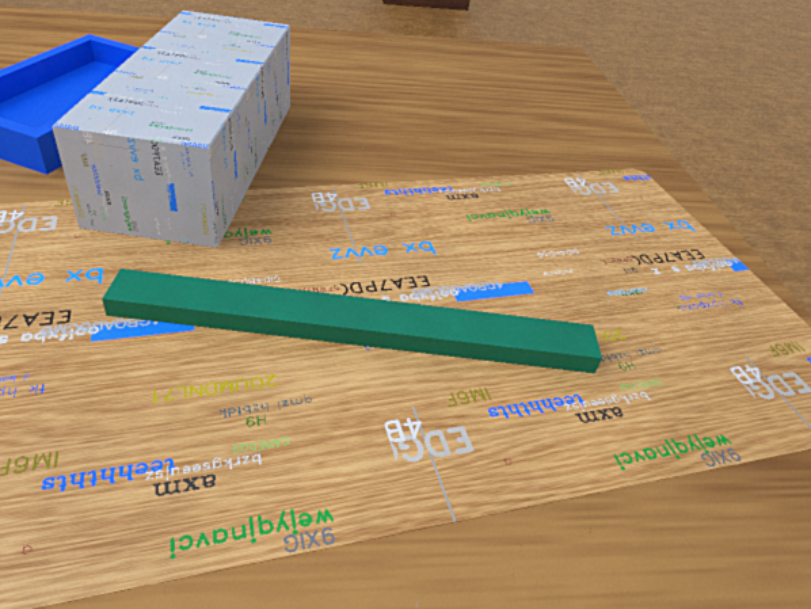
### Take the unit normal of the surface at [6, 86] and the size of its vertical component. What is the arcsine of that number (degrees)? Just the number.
0

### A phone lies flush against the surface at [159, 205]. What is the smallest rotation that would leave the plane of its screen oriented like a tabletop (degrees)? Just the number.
90

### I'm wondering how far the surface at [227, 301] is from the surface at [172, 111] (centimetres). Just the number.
11.9

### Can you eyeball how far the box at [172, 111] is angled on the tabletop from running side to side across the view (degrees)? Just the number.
86

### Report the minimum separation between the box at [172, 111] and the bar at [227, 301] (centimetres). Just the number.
4.1

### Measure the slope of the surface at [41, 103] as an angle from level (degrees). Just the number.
0

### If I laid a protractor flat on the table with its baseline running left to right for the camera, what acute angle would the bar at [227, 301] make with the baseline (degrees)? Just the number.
2

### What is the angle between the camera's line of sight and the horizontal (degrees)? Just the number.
42

